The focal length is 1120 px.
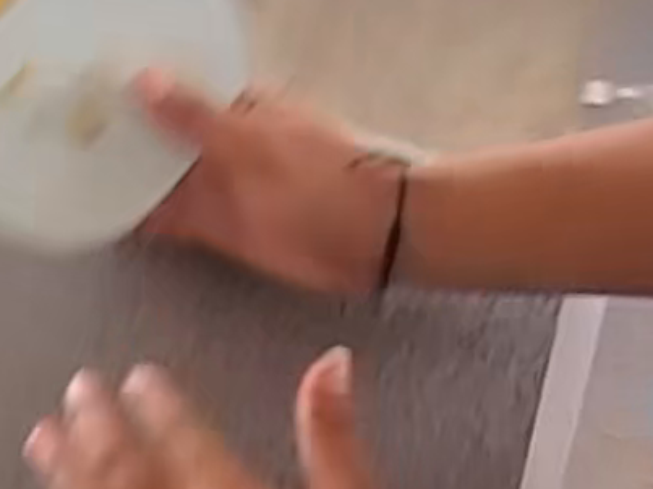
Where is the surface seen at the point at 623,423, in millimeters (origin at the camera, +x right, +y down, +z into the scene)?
(359, 219, 1423)

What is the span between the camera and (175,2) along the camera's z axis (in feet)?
1.521

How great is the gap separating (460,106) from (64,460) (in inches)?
13.65

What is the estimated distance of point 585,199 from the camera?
448 millimetres

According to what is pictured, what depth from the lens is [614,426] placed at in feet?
4.678

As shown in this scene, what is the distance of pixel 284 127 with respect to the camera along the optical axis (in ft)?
1.457

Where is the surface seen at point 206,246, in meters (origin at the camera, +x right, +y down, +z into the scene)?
(-0.053, 0.001, 0.497)

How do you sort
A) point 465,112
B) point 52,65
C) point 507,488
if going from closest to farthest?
1. point 52,65
2. point 507,488
3. point 465,112

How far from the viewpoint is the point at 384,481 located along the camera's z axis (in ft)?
1.531

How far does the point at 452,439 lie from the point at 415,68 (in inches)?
10.14

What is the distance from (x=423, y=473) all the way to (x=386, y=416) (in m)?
0.028

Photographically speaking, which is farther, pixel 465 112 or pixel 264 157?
pixel 465 112

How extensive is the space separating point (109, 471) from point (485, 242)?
17.5cm

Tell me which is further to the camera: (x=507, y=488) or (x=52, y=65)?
(x=507, y=488)

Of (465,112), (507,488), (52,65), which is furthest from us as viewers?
(465,112)

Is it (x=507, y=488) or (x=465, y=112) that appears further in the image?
(x=465, y=112)

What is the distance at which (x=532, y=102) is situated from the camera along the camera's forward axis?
2.203 ft

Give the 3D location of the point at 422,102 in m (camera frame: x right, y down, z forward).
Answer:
(0.054, -0.082, 0.657)

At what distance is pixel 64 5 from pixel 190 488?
0.643 ft

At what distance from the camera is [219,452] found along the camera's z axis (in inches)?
15.49

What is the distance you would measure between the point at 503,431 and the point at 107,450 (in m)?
0.174

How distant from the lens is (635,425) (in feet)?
4.667

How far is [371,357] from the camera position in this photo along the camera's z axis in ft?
1.604
